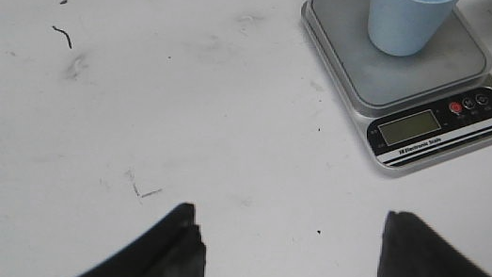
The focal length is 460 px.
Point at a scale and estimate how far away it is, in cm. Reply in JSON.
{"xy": [425, 107], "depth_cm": 42.2}
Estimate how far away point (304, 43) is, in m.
0.475
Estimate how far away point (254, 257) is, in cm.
36.7
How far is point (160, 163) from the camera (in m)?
0.400
